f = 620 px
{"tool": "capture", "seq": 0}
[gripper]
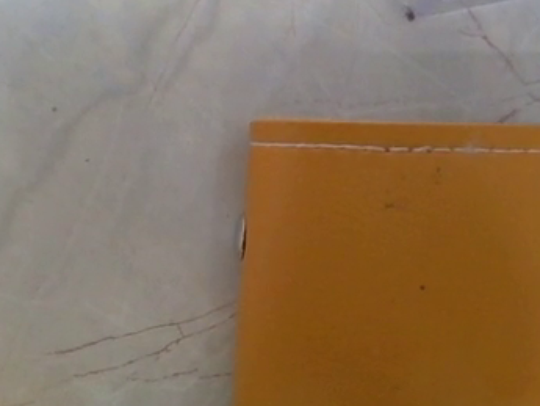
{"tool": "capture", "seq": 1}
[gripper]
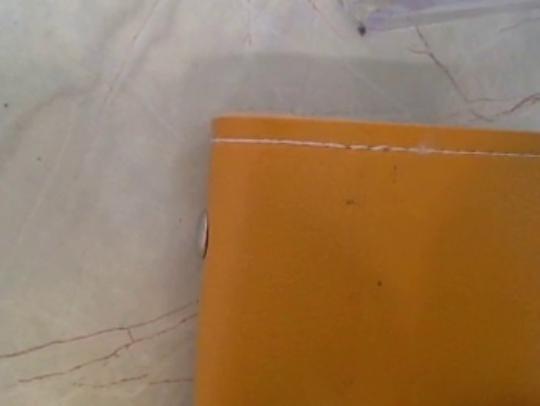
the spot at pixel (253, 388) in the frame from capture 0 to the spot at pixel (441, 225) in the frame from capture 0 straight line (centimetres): 3.5
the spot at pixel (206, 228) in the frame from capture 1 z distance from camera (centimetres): 8.3
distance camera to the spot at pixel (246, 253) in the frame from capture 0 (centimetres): 8.3
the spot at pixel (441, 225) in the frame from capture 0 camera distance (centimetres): 8.6
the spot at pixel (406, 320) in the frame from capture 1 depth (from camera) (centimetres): 8.9
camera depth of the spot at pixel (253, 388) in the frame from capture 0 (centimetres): 8.6
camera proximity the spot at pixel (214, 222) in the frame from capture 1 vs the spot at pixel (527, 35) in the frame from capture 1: spot at pixel (214, 222) in the frame from capture 1
